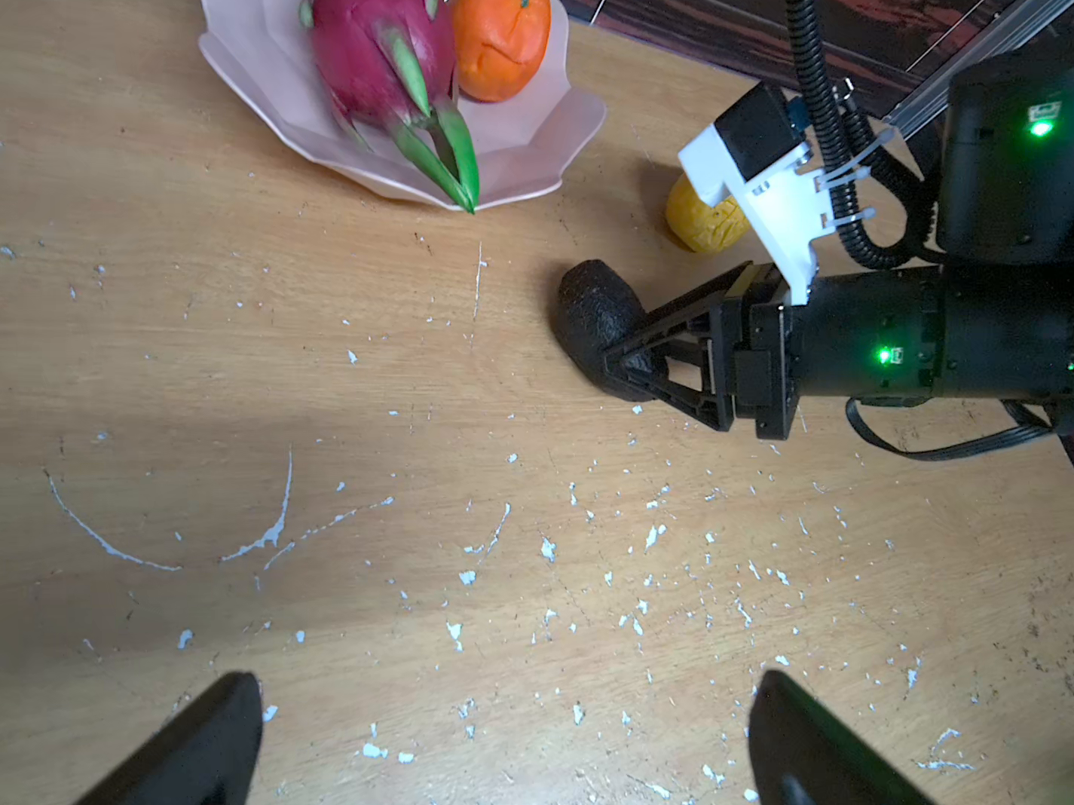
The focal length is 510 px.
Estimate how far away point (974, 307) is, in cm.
19.9
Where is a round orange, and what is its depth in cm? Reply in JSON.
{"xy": [499, 1], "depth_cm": 29.4}
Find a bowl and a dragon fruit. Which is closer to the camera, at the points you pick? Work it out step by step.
Bowl: at (533, 130), depth: about 35.0 cm
Dragon fruit: at (373, 7), depth: about 26.0 cm
Comparison: 26.0 < 35.0
Closer to the camera: dragon fruit
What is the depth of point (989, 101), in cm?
16.7
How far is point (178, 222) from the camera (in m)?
0.28
